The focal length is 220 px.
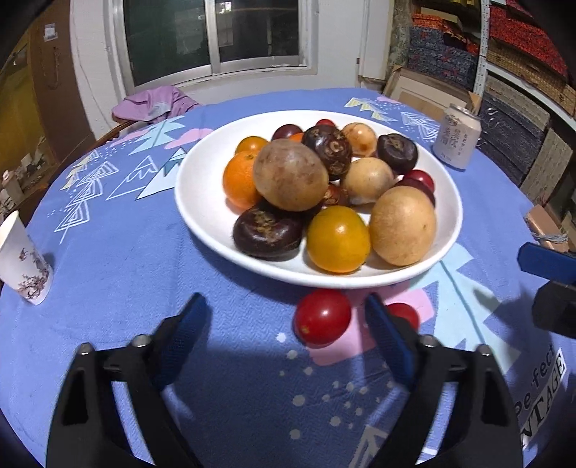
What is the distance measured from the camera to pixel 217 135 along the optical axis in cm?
21.5

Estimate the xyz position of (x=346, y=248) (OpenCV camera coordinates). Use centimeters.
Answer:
(3.2, 0.6, 11.0)

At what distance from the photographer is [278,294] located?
0.13 meters

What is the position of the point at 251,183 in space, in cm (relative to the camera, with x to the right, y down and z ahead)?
(-2.2, -3.6, 14.6)

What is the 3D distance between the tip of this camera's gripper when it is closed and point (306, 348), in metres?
0.04

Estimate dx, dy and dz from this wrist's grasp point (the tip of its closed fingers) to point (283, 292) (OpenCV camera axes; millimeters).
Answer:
(0, 0, 5)

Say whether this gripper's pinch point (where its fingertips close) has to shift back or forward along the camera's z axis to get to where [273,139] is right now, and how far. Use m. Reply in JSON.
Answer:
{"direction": "forward", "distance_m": 0.069}

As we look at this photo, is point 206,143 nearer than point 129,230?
No

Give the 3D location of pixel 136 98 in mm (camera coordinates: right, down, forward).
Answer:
(-656, -616, 669)

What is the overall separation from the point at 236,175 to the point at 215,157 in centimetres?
8.2

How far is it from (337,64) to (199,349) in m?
1.50

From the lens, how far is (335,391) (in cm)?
9.5

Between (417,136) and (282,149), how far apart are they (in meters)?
0.33

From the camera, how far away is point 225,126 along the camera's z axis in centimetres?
22.4

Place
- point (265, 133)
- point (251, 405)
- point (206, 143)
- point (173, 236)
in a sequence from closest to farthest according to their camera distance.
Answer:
point (251, 405) < point (173, 236) < point (206, 143) < point (265, 133)

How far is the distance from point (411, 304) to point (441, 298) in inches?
1.12

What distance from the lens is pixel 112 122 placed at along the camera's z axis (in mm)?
840

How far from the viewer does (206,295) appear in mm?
133

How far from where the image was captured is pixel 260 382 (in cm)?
9.9

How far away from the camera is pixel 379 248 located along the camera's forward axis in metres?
0.11

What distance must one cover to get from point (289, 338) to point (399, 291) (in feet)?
0.26

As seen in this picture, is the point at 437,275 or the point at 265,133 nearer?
the point at 437,275

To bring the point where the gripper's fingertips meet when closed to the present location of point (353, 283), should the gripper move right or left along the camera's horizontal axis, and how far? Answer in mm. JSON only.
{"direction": "right", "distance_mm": 32}

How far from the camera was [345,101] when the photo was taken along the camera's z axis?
15.74 inches

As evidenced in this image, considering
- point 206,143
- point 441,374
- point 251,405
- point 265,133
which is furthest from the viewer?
point 265,133

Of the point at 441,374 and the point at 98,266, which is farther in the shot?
the point at 98,266

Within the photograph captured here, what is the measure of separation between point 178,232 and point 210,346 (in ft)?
0.33
